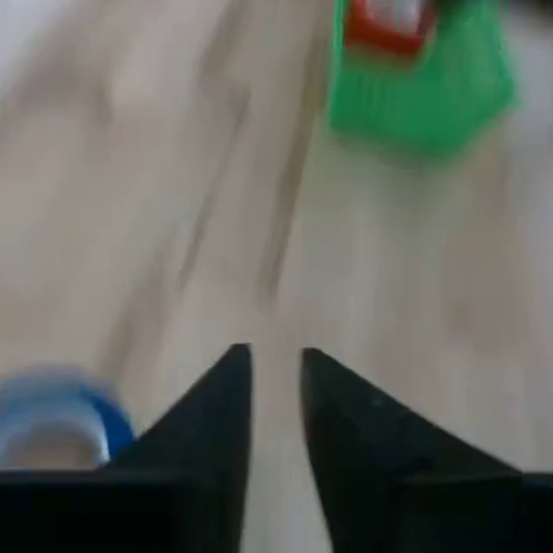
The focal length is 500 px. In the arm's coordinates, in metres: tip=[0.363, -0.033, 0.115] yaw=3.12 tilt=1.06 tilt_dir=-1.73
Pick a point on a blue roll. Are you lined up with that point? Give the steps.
Blue roll: at (36, 435)
Where the gripper would land if it went straight down: (183, 529)
Error right in the image ≈ -0.067 m
Error up in the image ≈ 0.027 m
Image right, in the arm's axes = (cos(yaw), sin(yaw)) = (cos(3.12), sin(3.12)) = (-1.000, 0.022)
Image up, in the arm's axes = (-sin(yaw), cos(yaw)) = (-0.022, -1.000)
Move = error right · image right + error up · image up = -0.067 · (-1.000, 0.022) + 0.027 · (-0.022, -1.000) = (0.066, -0.028) m
Goal = tip + move = (0.363, -0.033) + (0.066, -0.028) = (0.429, -0.061) m
Length of the move = √(0.066² + (-0.028)²) = 0.072 m
Lined up (within 0.02 m)? 0.072 ≥ 0.02, so no
